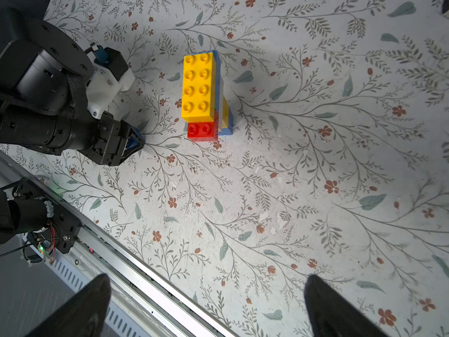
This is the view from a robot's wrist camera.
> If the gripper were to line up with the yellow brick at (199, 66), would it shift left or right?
Left.
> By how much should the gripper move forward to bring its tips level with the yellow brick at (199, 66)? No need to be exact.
That'd be 17 cm.
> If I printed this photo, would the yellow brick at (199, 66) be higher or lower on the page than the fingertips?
The yellow brick at (199, 66) is higher in the photo.
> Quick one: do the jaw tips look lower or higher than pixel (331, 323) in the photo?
In the photo, the jaw tips appear higher than pixel (331, 323).
